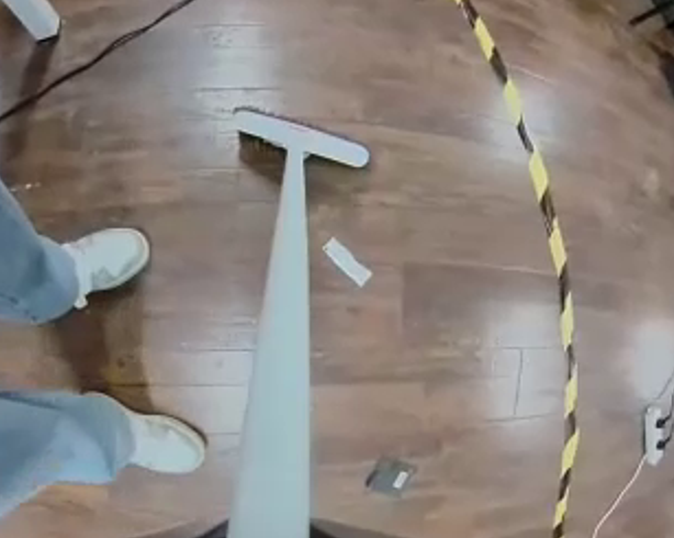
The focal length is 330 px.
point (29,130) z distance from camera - 51.1 centimetres
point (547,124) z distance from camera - 77.8 centimetres
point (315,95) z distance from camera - 64.6 centimetres
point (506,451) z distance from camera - 67.5 centimetres
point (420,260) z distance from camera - 65.9 centimetres
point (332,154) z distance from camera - 59.3 centimetres
